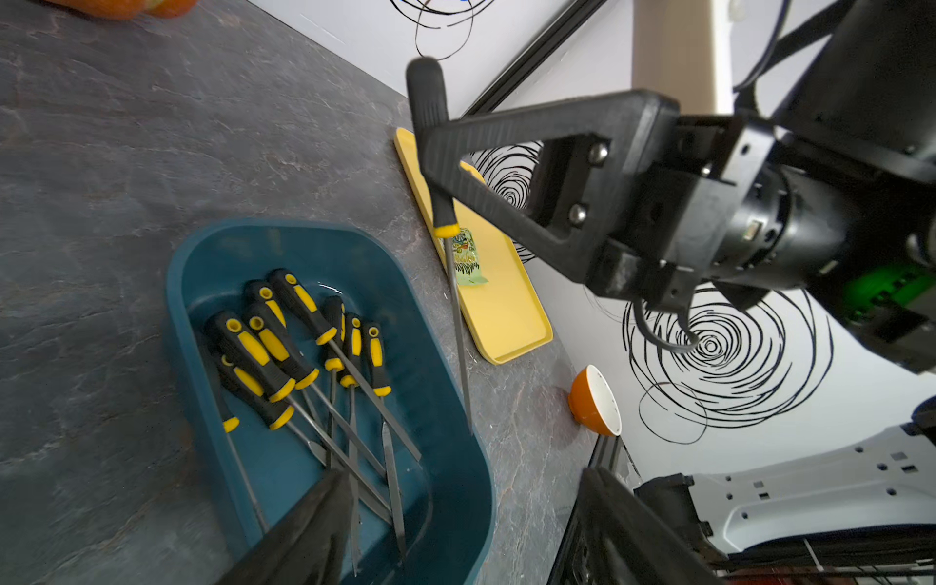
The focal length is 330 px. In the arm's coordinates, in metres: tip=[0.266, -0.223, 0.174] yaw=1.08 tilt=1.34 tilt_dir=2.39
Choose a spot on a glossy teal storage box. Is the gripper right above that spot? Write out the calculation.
Glossy teal storage box: pixel (336, 259)
Going straight down, the gripper lands at: (234, 547)
Offset right in the picture: about -0.014 m (measured in the arm's xy plane; from this camera angle, the point appears right of the landing spot)
Offset up in the picture: about 0.187 m
Picture right, in the arm's axes = (cos(yaw), sin(yaw)) = (cos(1.08), sin(1.08)) = (0.471, 0.882)
Picture up, in the arm's axes = (-sin(yaw), cos(yaw)) = (-0.882, 0.471)
Move = offset right * picture right + offset up * picture up = -0.014 * (0.471, 0.882) + 0.187 * (-0.882, 0.471) = (-0.172, 0.076) m
Target = tip + move = (0.266, -0.223) + (-0.172, 0.076) = (0.094, -0.147) m
Length of the move = sqrt((-0.172)^2 + 0.076^2) = 0.188 m
Lined up (within 0.02 m)? 0.188 >= 0.02, so no
